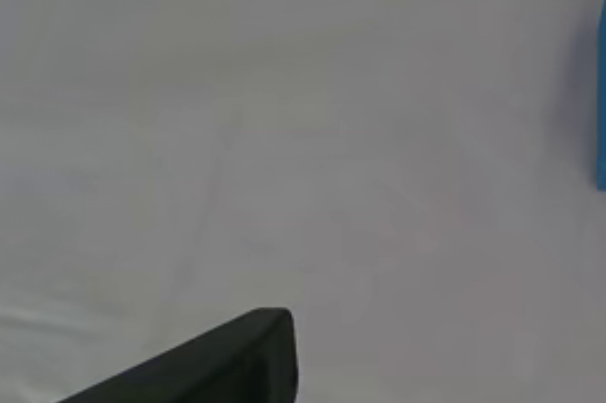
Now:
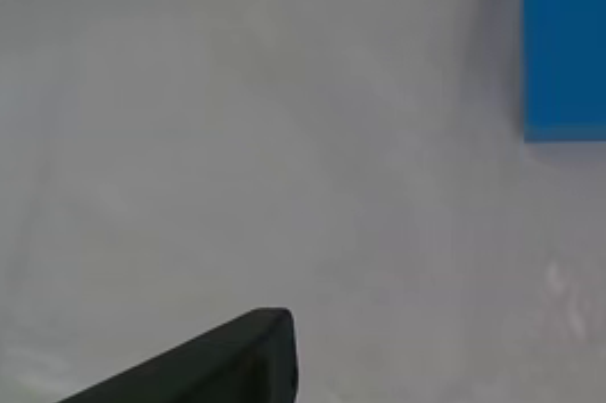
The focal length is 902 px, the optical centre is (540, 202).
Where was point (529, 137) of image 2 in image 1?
[601, 186]
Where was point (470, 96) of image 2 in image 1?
[555, 152]
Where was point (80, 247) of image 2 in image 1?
[234, 253]
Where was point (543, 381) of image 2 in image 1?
[604, 384]
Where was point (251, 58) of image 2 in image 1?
[383, 113]
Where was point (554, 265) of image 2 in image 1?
out of view
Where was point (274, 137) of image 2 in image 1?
[396, 175]
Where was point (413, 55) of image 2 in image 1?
[511, 118]
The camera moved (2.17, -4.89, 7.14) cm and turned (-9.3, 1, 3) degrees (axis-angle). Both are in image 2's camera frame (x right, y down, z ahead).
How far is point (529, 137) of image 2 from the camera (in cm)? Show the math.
Match in image 1: (601, 186)
Lens distortion: small
With the camera's turn undone = (601, 186) rotated by (9.3, -1, -3) degrees = (581, 35)
Shift in y = 35 - 137 = -102 px
Pixels from centre = 35 - 202 = -167 px
Depth = (focal length * move down - pixels from centre * move ahead) / shift = (902 * (-4.89) - (-167) * 7.14) / (-102) = (-4410.78 - (-1192.38)) / (-102) = -3218.4 / (-102) = 31.6 cm
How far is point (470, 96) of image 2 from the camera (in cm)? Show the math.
Match in image 1: (555, 152)
Lens distortion: small
With the camera's turn undone = (555, 152) rotated by (9.3, -1, -3) degrees = (533, 2)
Shift in y = 2 - 96 = -94 px
Pixels from centre = 2 - 202 = -200 px
Depth = (focal length * move down - pixels from centre * move ahead) / shift = (902 * (-4.89) - (-200) * 7.14) / (-94) = (-4410.78 - (-1428)) / (-94) = -2982.78 / (-94) = 31.7 cm
